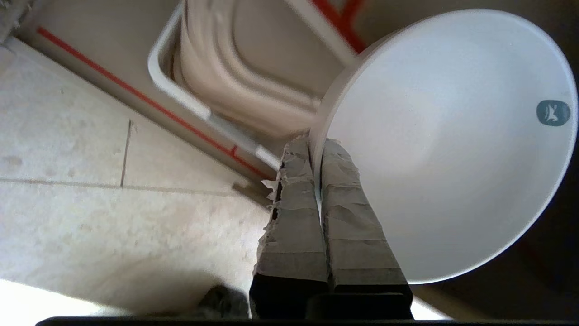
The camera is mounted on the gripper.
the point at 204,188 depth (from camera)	64.0 centimetres
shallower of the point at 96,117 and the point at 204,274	The point at 96,117
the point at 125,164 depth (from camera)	55.4 centimetres
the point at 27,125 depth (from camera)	47.1 centimetres
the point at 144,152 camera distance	56.9 centimetres
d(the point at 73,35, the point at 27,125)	17.4 centimetres
